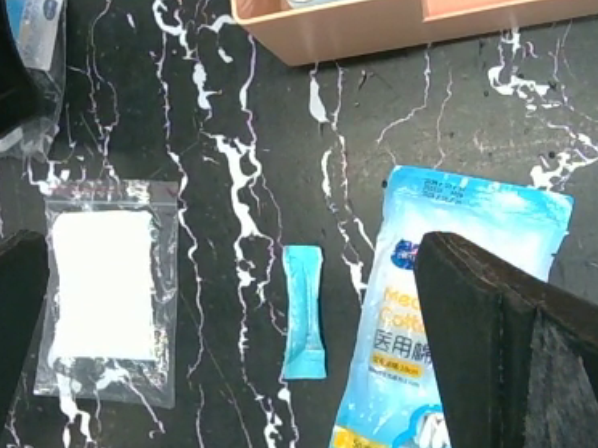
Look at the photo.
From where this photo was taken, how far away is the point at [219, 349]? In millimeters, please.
About 376 millimeters.
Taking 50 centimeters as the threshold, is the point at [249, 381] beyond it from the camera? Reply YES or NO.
NO.
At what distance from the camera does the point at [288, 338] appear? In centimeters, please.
About 36.1 centimeters.
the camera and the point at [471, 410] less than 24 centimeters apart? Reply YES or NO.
YES.
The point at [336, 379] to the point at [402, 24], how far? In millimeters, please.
About 194 millimeters.
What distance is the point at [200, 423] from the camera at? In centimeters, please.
About 37.9 centimeters.
